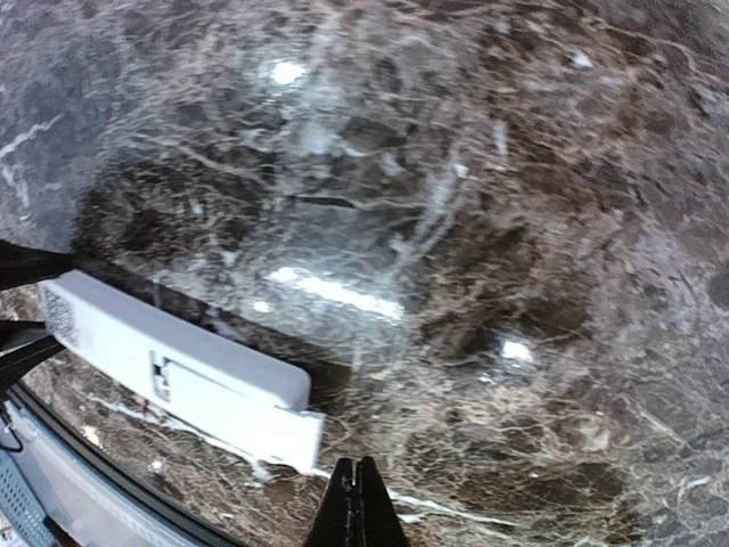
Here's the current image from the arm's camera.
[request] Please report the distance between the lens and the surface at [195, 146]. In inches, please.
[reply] Around 4.8 inches.
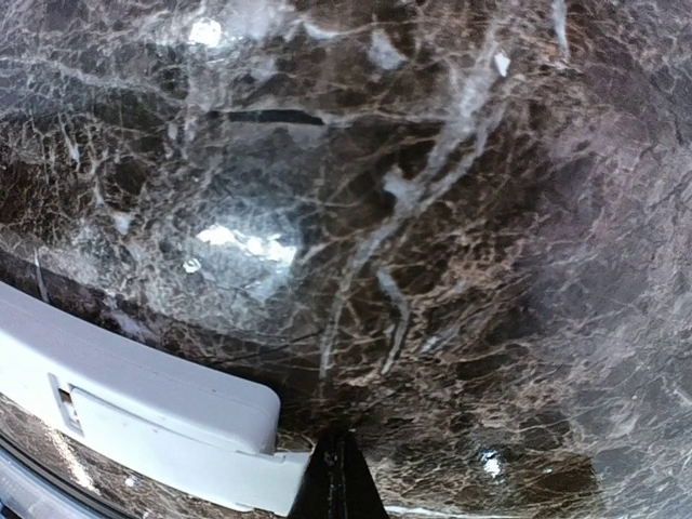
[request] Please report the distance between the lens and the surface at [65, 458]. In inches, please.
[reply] Around 6.0 inches.
